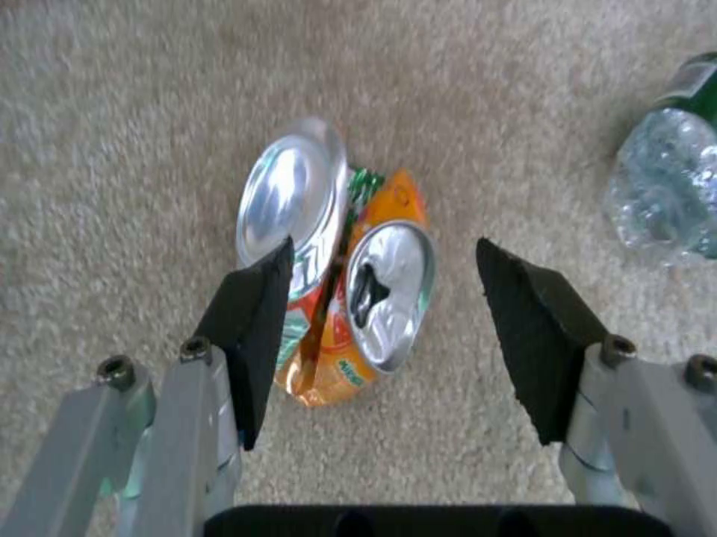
Question: Which is nearer in depth, the spot at <458, 312> or the spot at <263, 367>?
Answer: The spot at <263, 367> is closer.

Question: Which one is closer to the lens, the spot at <148, 162> or the spot at <508, 110>, in this image?
Answer: The spot at <148, 162> is the nearer one.

Question: Does the spot at <122, 285> lie beyond 0.07 meters of the camera? Answer yes or no.
Answer: Yes

Question: What distance separates the spot at <380, 463> from the camera? No need to be exact.
Answer: I'd estimate 0.17 meters.

Question: Looking at this photo, what's the depth of the spot at <474, 496>? No need to be exact.
Answer: 0.18 meters.

